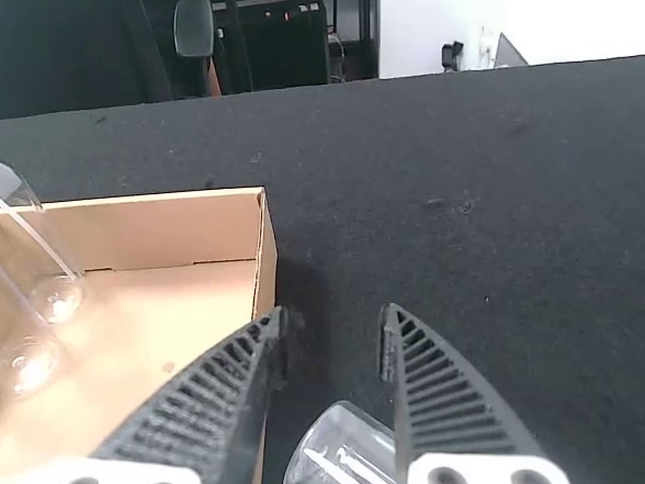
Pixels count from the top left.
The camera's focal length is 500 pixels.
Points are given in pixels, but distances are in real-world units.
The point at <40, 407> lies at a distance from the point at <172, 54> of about 83.0 centimeters.
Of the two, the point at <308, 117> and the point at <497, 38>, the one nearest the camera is the point at <308, 117>.
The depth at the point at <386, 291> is 27.1 centimeters.
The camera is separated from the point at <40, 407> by 24.2 centimeters.
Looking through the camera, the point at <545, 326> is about 24.6 centimeters away.
